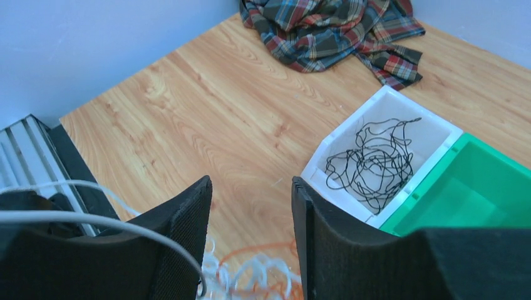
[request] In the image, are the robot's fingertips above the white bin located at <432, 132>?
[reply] No.
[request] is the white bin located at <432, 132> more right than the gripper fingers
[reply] Yes.
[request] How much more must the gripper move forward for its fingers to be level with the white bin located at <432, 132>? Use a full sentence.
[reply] The axial distance from the jaws to the white bin located at <432, 132> is 17.4 cm.
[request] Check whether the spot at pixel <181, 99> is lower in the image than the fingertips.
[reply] No.
